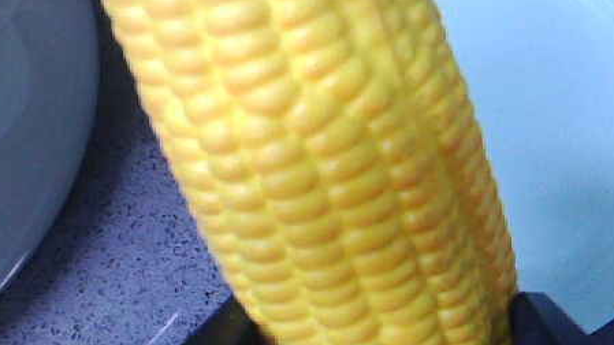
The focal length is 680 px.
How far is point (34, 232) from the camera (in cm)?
25.7
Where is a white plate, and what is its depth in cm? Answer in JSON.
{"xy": [577, 36], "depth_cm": 27.8}
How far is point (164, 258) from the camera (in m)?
0.282
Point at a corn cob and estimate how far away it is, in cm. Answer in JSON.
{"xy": [267, 0], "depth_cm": 8.3}
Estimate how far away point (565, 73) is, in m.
0.277
